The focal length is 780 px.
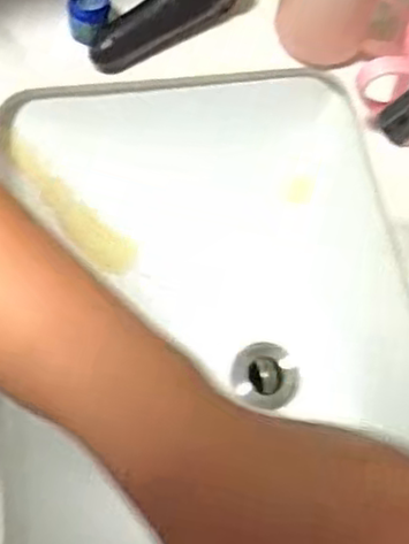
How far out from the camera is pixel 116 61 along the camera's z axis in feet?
2.07

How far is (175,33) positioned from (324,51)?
127 millimetres

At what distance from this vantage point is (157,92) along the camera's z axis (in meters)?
0.66

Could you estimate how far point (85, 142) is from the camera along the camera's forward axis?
2.132 feet

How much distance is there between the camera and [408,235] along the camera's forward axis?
0.62 meters

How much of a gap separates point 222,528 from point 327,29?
0.46m

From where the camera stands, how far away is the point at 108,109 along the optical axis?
0.65m

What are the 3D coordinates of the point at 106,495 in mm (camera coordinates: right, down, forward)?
(-67, 147, 556)

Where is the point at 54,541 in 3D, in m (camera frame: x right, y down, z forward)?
(-0.098, 0.172, 0.541)

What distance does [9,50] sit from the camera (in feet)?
2.14

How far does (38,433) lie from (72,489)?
43 millimetres

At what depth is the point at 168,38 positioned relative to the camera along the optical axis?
646mm

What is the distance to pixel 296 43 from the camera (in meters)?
0.64

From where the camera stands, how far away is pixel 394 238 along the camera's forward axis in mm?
623

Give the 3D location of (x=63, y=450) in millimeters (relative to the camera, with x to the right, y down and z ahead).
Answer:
(-97, 120, 561)

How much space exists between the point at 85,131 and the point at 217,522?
44.8cm
